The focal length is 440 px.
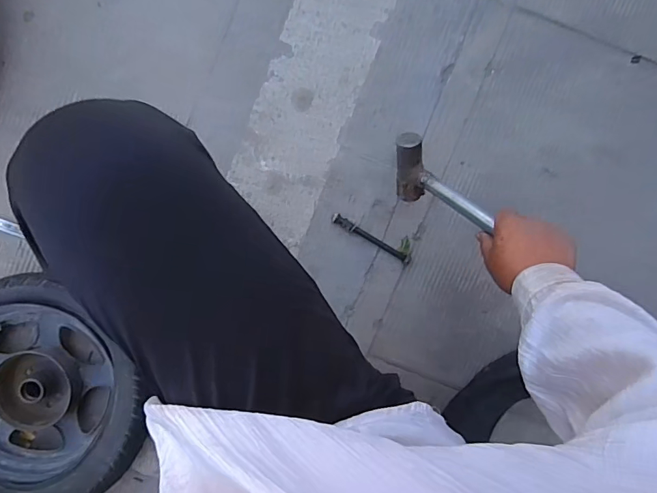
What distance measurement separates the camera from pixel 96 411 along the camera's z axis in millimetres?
698

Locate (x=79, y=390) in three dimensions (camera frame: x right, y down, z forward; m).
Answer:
(-0.397, 0.230, 0.690)

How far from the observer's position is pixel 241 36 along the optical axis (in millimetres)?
721

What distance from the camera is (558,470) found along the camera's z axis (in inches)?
8.79

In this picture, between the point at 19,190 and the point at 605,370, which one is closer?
the point at 19,190

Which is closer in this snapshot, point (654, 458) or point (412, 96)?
point (654, 458)

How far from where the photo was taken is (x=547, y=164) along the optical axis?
0.743 meters

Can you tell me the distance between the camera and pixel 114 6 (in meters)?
0.716

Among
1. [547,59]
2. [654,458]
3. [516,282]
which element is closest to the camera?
[654,458]

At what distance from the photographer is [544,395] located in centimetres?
39.9

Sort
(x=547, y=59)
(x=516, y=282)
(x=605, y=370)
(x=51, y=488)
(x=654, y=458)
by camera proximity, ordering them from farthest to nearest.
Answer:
(x=547, y=59) → (x=51, y=488) → (x=516, y=282) → (x=605, y=370) → (x=654, y=458)

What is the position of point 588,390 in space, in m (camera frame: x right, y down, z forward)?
(0.217, 0.121, 0.363)

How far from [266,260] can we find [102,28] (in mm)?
620

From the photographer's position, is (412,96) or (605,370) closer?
(605,370)

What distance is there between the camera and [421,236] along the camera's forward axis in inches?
28.41

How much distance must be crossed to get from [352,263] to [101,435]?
0.453 meters

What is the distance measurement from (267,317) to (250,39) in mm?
568

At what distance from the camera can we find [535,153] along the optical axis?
73.8 cm

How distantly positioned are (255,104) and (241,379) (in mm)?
528

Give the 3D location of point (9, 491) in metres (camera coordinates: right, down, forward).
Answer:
(-0.484, 0.372, 0.648)

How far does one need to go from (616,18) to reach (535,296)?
0.568 m

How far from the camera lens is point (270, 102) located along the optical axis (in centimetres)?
71.8

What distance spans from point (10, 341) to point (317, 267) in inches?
19.81
